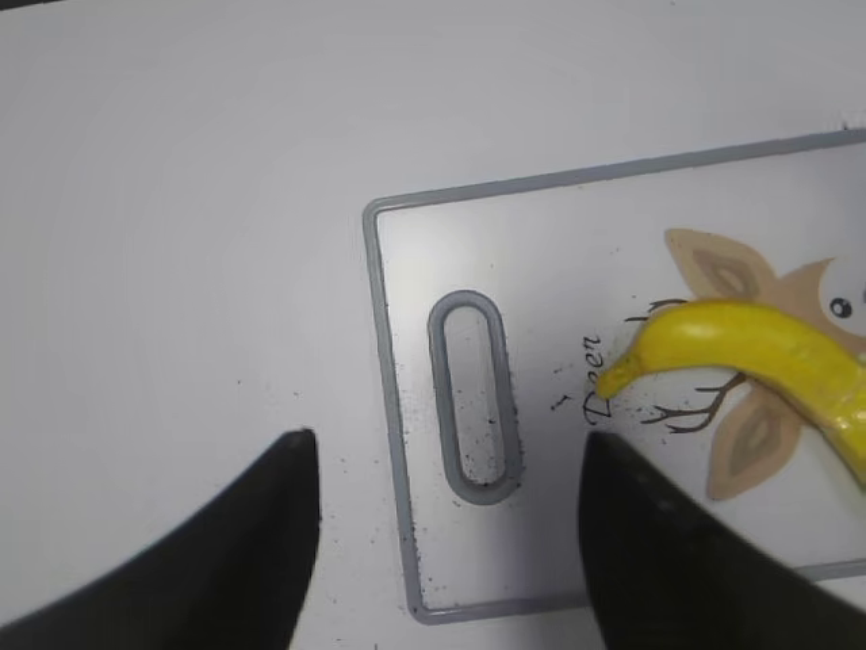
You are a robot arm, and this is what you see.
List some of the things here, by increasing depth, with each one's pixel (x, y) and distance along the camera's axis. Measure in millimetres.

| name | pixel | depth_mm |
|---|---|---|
| yellow banana | [785, 354] | 309 |
| white cutting board | [564, 268] | 353 |

